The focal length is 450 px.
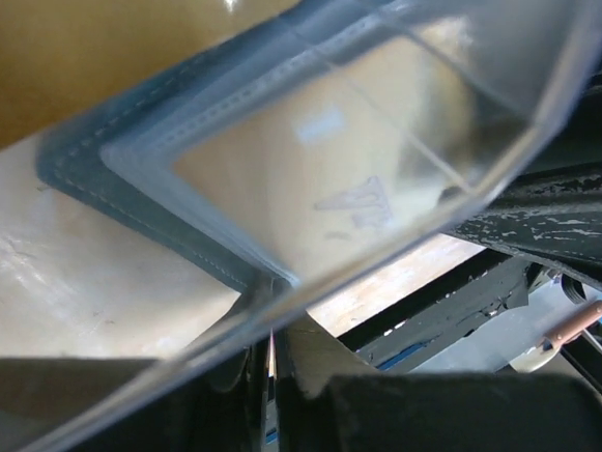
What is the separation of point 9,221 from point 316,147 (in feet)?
0.231

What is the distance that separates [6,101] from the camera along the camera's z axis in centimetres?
6.9

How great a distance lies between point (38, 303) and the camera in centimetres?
10.5

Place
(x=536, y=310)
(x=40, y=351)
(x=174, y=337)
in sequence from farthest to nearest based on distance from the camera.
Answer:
(x=536, y=310), (x=174, y=337), (x=40, y=351)

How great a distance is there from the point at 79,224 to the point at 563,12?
0.427 ft

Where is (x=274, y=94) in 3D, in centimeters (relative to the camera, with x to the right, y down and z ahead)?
(-0.6, -2.8, 9.5)

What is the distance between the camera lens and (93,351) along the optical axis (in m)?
0.134

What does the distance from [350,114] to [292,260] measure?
0.055 meters

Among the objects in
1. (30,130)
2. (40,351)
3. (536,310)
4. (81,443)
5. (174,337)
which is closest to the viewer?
(81,443)

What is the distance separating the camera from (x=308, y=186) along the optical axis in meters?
0.122

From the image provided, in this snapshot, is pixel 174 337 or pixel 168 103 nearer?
pixel 168 103

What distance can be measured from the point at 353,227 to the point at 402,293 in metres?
0.109

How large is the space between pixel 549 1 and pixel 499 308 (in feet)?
0.965

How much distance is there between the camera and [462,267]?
27.9 cm

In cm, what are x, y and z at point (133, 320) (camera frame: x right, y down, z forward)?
(-5.1, 2.9, 13.2)

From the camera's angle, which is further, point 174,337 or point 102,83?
point 174,337

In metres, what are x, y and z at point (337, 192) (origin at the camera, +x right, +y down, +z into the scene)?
(0.010, -0.010, 0.130)

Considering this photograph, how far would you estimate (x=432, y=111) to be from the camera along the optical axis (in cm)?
12.5

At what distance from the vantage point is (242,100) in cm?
9.2

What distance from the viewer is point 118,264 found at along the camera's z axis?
11.1cm

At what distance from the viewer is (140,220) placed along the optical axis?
104 mm

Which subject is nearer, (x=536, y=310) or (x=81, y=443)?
(x=81, y=443)
